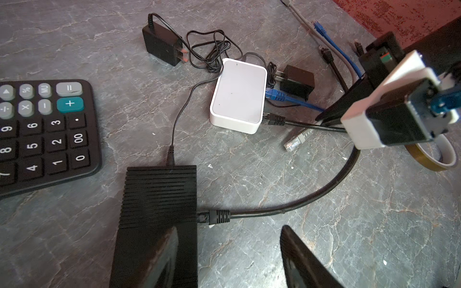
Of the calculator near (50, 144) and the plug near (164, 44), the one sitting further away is the plug.
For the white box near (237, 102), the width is 2.7 in.
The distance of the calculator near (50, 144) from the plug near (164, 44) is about 6.7 in.
